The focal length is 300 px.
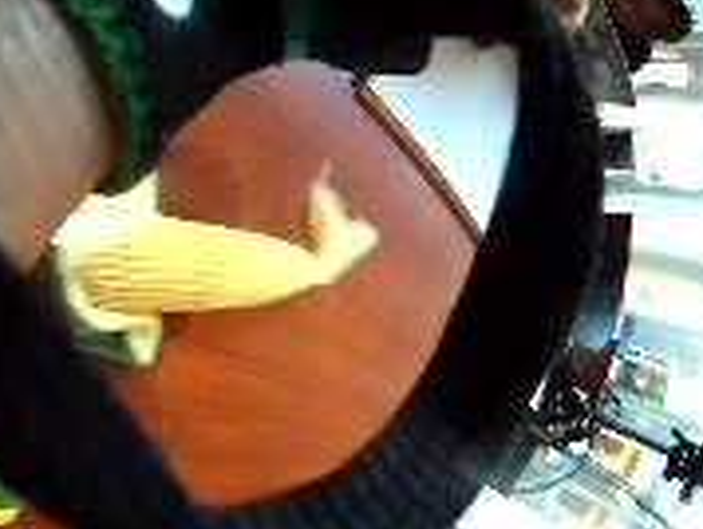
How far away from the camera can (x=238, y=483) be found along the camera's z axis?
25.2 cm

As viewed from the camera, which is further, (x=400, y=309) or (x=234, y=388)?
(x=400, y=309)

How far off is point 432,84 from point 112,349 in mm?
424

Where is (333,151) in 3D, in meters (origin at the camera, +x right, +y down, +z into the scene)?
(-0.015, -0.108, 0.279)

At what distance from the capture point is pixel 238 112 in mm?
219

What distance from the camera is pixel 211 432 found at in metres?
0.23

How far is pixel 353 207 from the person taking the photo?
30.0 centimetres

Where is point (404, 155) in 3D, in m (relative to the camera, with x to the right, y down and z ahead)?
(0.063, -0.124, 0.335)

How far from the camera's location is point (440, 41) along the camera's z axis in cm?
33.6

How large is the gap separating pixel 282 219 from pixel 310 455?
27.4 cm

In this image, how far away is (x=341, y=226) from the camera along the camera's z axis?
0.928 ft

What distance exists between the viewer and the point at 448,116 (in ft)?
1.16

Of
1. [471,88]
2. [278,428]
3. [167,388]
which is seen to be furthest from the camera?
[471,88]

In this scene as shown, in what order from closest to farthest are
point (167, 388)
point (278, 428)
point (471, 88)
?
point (167, 388) < point (278, 428) < point (471, 88)

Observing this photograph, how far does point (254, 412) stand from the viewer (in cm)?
25.7

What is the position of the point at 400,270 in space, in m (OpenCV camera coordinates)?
(0.058, 0.006, 0.354)

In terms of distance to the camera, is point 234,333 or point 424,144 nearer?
point 234,333

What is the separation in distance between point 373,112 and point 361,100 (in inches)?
0.69

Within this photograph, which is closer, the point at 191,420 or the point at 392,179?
the point at 191,420

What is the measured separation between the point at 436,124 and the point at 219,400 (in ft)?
1.25

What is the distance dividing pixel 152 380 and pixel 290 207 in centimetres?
19.0

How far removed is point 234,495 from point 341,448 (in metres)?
0.14

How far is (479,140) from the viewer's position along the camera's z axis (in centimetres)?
39.8
